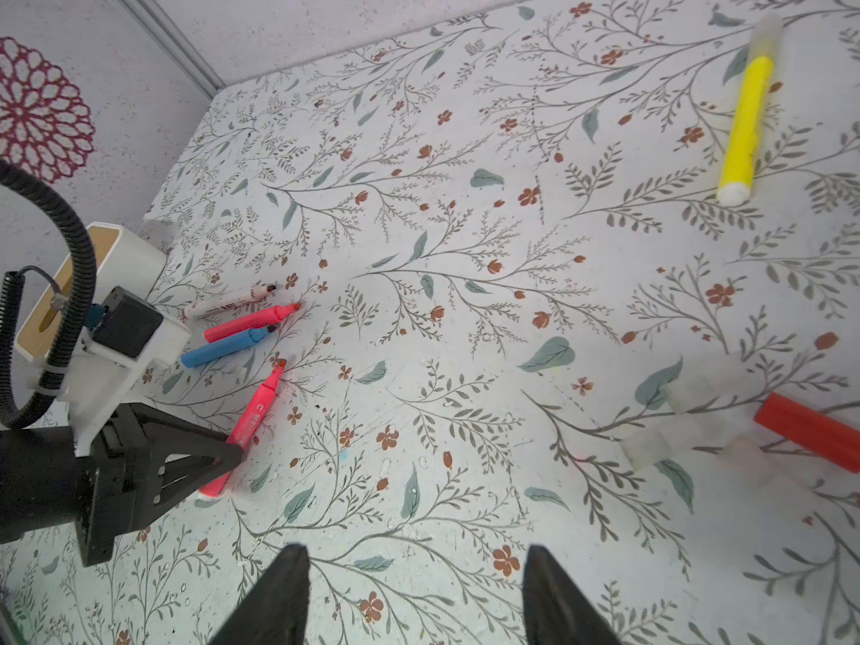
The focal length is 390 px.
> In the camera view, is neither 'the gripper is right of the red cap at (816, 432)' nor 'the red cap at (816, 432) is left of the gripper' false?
no
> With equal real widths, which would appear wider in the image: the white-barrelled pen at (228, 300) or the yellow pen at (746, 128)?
the yellow pen
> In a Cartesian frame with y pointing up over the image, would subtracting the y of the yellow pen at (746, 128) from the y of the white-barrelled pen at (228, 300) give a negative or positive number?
negative
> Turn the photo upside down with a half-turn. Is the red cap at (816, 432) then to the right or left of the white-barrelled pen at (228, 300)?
left
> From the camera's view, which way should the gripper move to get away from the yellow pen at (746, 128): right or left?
left
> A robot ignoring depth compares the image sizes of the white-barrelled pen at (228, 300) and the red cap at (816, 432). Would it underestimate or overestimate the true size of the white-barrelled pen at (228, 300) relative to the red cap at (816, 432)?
underestimate
